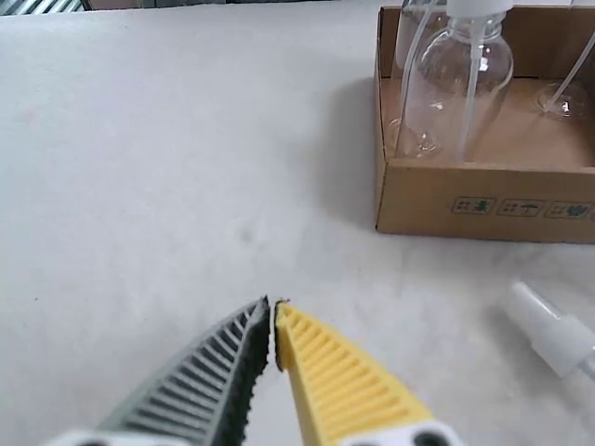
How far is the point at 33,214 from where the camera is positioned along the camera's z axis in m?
0.277

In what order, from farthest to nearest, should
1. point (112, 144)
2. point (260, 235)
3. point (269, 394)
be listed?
1. point (112, 144)
2. point (260, 235)
3. point (269, 394)

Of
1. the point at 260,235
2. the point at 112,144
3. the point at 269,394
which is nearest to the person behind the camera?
the point at 269,394

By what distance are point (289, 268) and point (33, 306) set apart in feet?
0.477

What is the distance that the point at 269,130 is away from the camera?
12.49 inches

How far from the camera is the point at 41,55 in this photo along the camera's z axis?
39.3 cm

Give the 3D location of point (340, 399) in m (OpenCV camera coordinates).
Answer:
(0.009, 0.039, 0.093)

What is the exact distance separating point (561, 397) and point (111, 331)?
22.6cm

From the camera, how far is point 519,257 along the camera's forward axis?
24.0 centimetres

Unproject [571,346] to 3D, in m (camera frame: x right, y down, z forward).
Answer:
(0.125, 0.056, 0.192)

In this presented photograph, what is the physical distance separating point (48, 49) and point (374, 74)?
306 mm

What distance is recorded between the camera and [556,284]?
22.9 centimetres

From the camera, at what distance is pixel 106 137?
320mm

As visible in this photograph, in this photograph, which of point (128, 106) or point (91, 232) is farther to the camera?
point (128, 106)

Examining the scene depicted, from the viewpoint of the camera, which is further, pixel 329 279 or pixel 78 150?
pixel 78 150

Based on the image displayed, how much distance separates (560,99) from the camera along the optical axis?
1.029 ft

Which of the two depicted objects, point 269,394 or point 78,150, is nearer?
point 269,394

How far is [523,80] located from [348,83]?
13.8 centimetres

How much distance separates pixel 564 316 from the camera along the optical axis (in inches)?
8.12

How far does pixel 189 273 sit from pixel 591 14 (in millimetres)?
319

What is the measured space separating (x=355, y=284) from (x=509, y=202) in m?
0.094

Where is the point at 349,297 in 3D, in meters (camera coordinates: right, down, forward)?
(0.028, 0.041, 0.230)

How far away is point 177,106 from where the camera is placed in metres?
0.338
